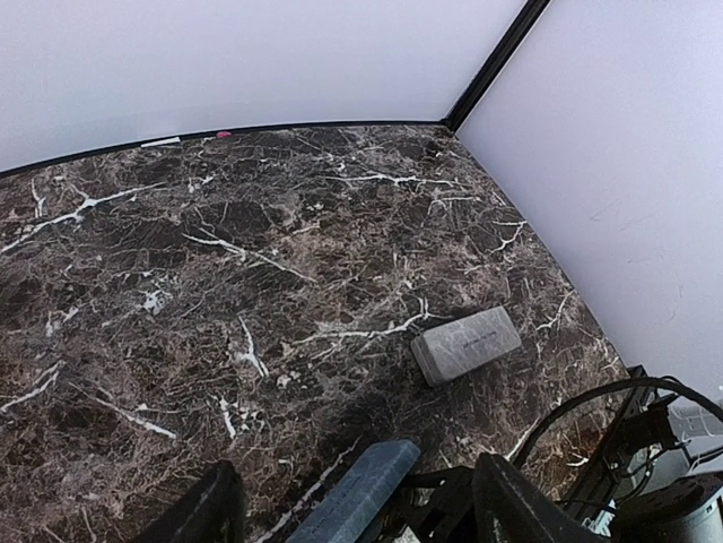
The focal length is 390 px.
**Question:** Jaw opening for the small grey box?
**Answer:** 6.3 cm.

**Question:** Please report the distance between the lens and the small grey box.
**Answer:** 44.8 cm.

